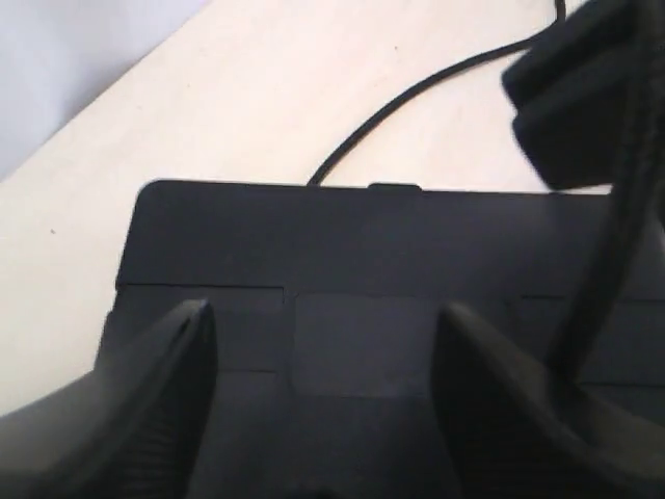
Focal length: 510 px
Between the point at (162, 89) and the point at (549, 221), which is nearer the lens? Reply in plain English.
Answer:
The point at (549, 221) is closest.
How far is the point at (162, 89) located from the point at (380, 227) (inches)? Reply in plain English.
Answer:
That's roughly 9.1 inches.
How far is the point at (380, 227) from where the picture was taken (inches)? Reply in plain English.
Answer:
Roughly 10.2 inches from the viewpoint.
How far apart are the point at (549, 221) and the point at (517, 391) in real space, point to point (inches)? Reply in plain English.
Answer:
approx 7.9 inches
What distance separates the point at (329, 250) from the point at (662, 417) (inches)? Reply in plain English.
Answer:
Just about 6.1 inches.
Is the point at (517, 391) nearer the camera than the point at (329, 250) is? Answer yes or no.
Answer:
Yes
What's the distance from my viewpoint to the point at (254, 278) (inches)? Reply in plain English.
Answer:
Somewhere near 9.5 inches.
